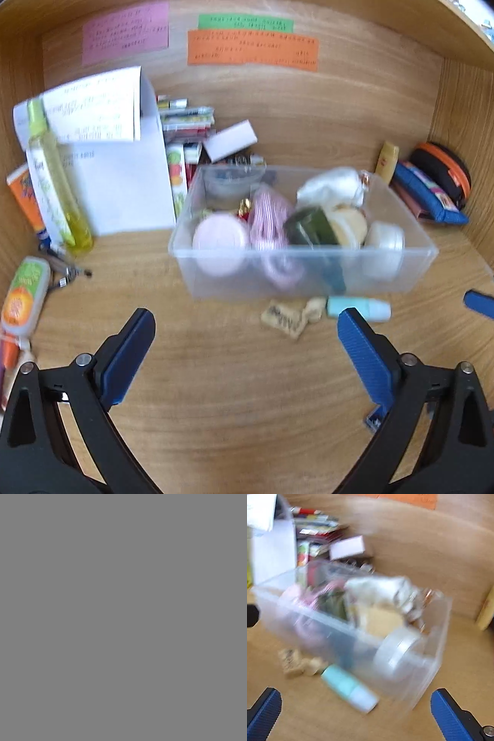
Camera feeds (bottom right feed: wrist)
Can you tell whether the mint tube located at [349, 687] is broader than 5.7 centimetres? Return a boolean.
False
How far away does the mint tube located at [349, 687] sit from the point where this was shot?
208 millimetres.
